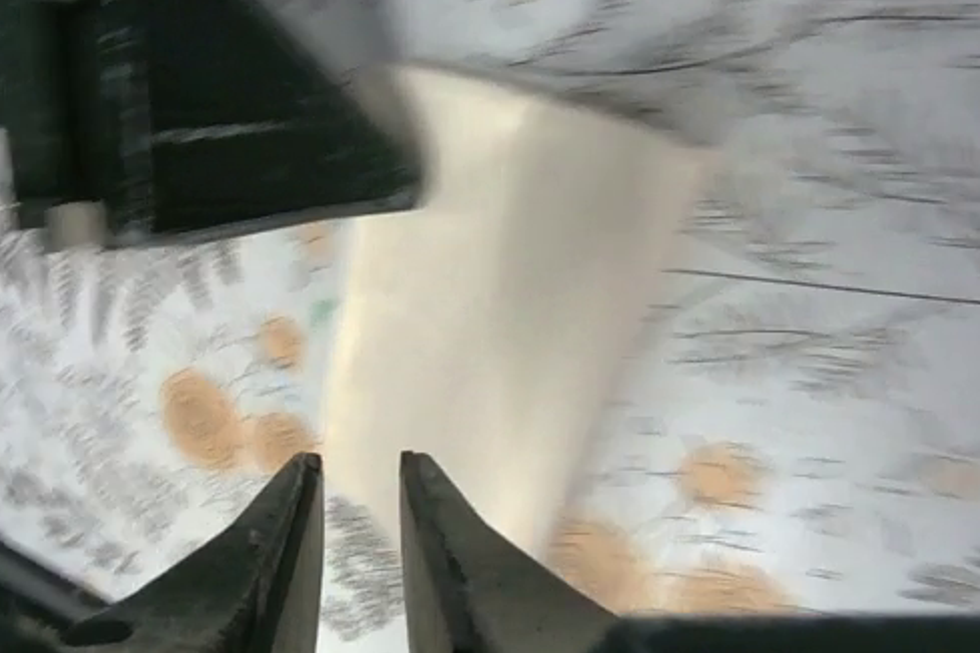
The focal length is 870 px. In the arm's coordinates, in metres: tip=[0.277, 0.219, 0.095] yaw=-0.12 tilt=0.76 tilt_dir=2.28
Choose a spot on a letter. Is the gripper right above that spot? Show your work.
Letter: pixel (510, 309)
Going straight down, the gripper lands at: (576, 323)
Offset right in the picture ≈ -0.018 m
Offset up in the picture ≈ 0.001 m
Picture right, in the arm's axes = (cos(yaw), sin(yaw)) = (cos(-0.12), sin(-0.12)) = (0.993, -0.120)
Picture up, in the arm's axes = (-sin(yaw), cos(yaw)) = (0.120, 0.993)
Move = offset right × picture right + offset up × picture up = -0.018 × (0.993, -0.120) + 0.001 × (0.120, 0.993) = (-0.018, 0.003) m
Goal = tip + move = (0.277, 0.219) + (-0.018, 0.003) = (0.259, 0.222) m
Distance to move = √((-0.018)² + 0.003²) = 0.018 m
Lined up (within 0.02 m)? 0.018 < 0.02, so yes
